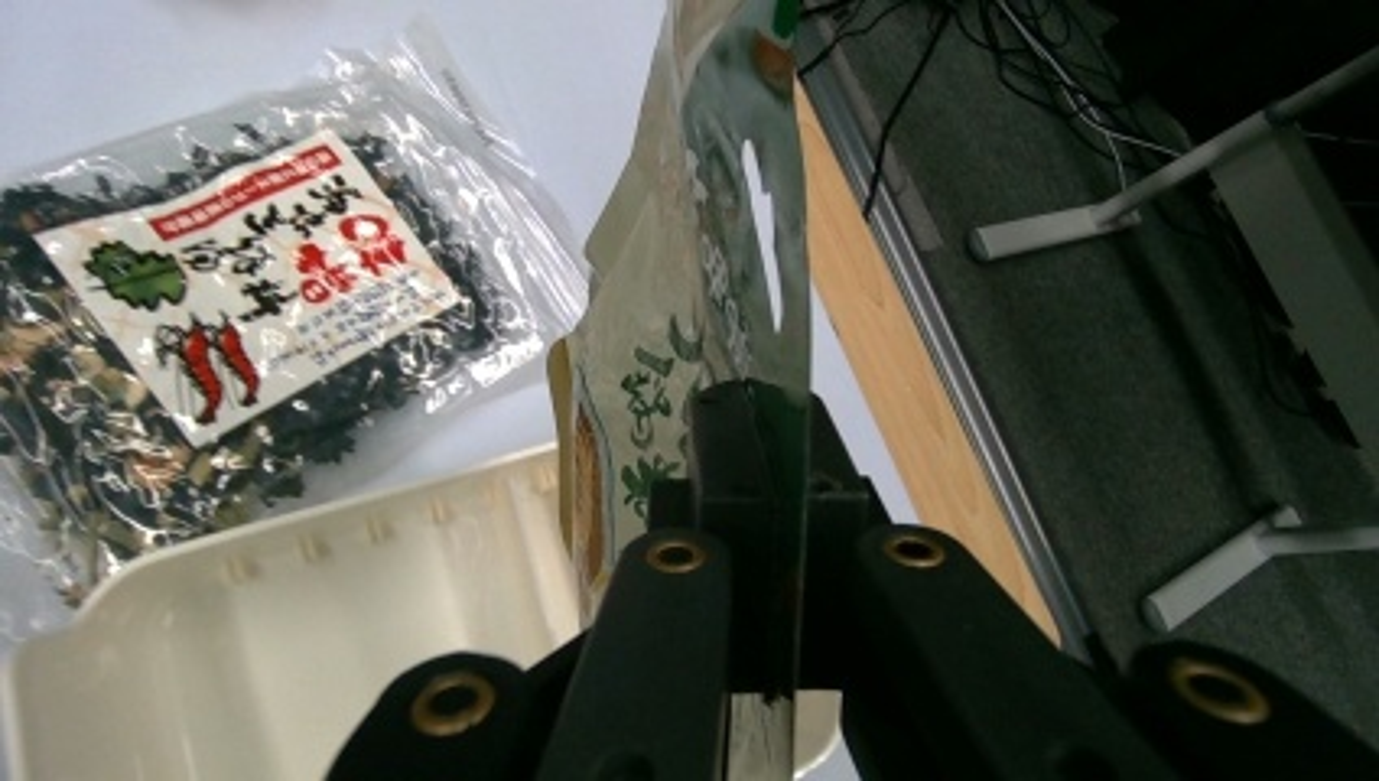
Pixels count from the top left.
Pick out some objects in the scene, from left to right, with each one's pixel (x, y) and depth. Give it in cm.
- clear plastic food packet: [206, 317], 27.8 cm
- white plastic tray: [255, 652], 27.1 cm
- grey metal table leg: [993, 242], 143.6 cm
- black cable: [1253, 294], 171.5 cm
- grey metal table leg: [1283, 532], 143.5 cm

